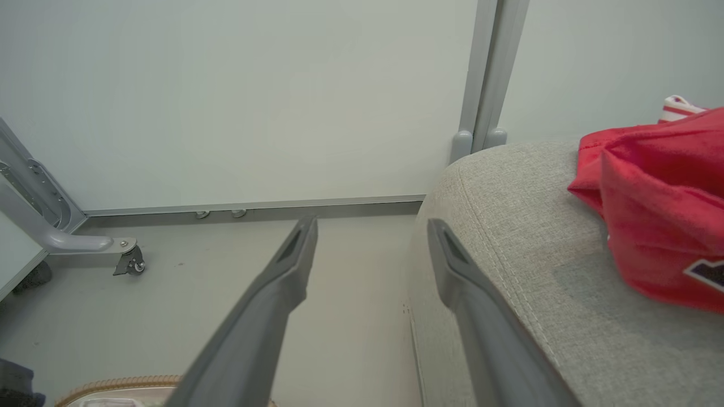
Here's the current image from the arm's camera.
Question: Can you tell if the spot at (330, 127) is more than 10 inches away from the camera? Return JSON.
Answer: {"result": true}

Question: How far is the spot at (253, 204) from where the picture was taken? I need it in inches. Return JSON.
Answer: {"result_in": 28.6}

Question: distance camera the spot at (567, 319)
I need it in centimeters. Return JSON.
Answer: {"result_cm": 15.6}

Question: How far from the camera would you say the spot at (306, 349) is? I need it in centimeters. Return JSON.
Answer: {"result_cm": 51.4}

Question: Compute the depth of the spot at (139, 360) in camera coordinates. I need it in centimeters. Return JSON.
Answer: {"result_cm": 51.1}

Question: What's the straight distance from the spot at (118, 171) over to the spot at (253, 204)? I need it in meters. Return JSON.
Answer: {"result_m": 0.328}

